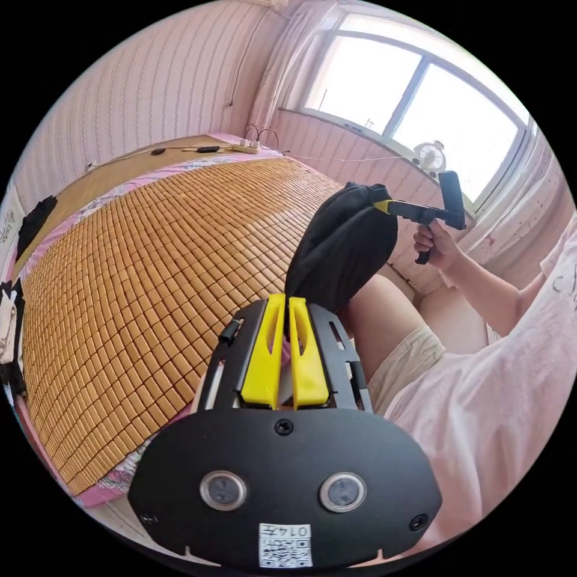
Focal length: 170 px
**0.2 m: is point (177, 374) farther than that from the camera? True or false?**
True.

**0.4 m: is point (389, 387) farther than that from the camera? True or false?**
False.

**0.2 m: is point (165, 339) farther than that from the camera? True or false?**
True.

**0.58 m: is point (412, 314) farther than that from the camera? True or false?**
False.

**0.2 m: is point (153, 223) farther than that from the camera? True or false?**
True.

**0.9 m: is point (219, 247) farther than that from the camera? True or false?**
False.

